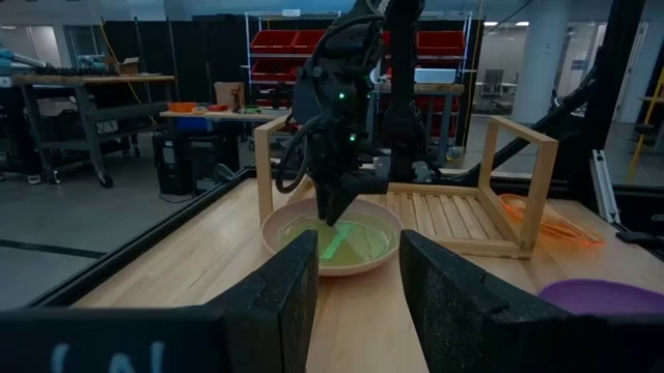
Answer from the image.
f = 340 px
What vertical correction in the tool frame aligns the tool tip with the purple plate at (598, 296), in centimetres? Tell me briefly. Roughly 18.2 cm down.
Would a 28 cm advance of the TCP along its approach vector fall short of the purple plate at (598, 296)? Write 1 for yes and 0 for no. 0
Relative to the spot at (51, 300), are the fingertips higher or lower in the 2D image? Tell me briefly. The fingertips are higher in the 2D image.
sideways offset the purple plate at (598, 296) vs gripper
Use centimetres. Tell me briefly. 28.1 cm to the right, approximately.
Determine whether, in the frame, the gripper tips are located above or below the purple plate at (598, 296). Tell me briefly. The gripper tips appear above the purple plate at (598, 296) in the frame.
